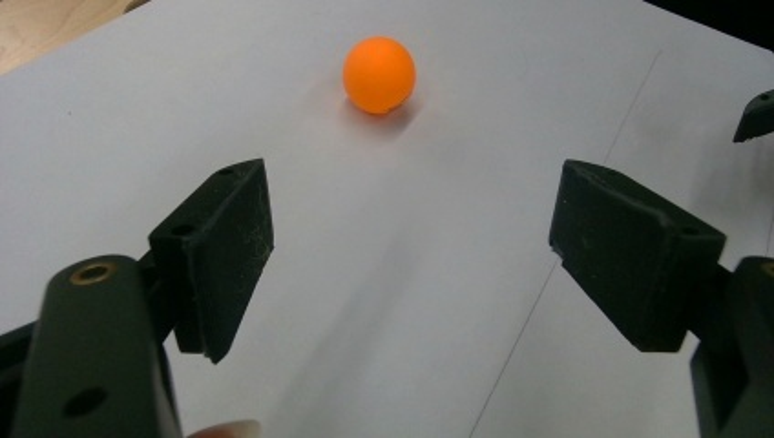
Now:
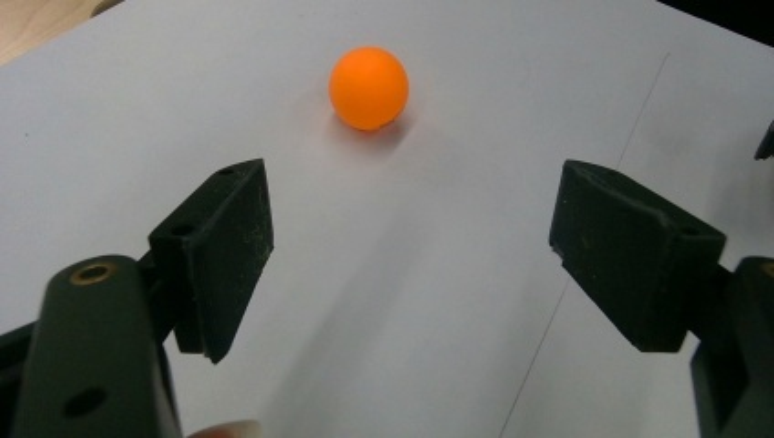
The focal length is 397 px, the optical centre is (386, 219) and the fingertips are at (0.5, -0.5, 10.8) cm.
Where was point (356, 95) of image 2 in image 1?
[367, 82]
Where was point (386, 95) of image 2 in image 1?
[394, 82]
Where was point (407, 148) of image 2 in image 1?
[414, 132]
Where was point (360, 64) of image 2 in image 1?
[371, 53]
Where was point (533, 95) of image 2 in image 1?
[532, 87]
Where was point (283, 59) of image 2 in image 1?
[299, 52]
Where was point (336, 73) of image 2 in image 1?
[350, 62]
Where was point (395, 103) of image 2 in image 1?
[402, 89]
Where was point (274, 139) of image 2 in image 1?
[290, 124]
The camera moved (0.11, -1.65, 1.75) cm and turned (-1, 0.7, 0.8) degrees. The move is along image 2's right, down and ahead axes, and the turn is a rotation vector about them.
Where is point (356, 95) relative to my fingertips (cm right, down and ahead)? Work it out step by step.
Match in image 1: (367, 82)
Lens distortion: small
With the camera's turn undone = (367, 82) rotated by (1, -0.7, -0.8) degrees = (360, 74)
Parallax in y = 74 - 95 = -21 px
Pixels from centre = 74 - 219 = -145 px
Depth = (focal length * move down - pixels from centre * move ahead) / parallax = (397 * (-1.65) - (-145) * 1.75) / (-21) = (-655.05 - (-253.75)) / (-21) = -401.3 / (-21) = 19.1 cm
Right of the camera = (x - centre x) * depth / focal length = (356 - 386) * 19.1 / 397 = -1.4 cm
Down from the camera = (y - centre y) * depth / focal length = (95 - 219) * 19.1 / 397 = -6.0 cm
From the fingertips = (right, down, depth) - fingertips = (-1.4, -6.0, 19.1) - (0.5, -0.5, 10.8) = (-1.9, -5.5, 8.3) cm
Between the fingers? no
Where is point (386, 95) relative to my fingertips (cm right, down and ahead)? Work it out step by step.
Match in image 1: (394, 82)
Lens distortion: small
With the camera's turn undone = (394, 82) rotated by (1, -0.7, -0.8) degrees = (387, 74)
Parallax in y = 74 - 95 = -21 px
Pixels from centre = 74 - 219 = -145 px
Depth = (focal length * move down - pixels from centre * move ahead) / parallax = (397 * (-1.65) - (-145) * 1.75) / (-21) = (-655.05 - (-253.75)) / (-21) = -401.3 / (-21) = 19.1 cm
Right of the camera = (x - centre x) * depth / focal length = (386 - 386) * 19.1 / 397 = 0.0 cm
Down from the camera = (y - centre y) * depth / focal length = (95 - 219) * 19.1 / 397 = -6.0 cm
From the fingertips = (right, down, depth) - fingertips = (0.0, -6.0, 19.1) - (0.5, -0.5, 10.8) = (-0.5, -5.5, 8.3) cm
Between the fingers? no
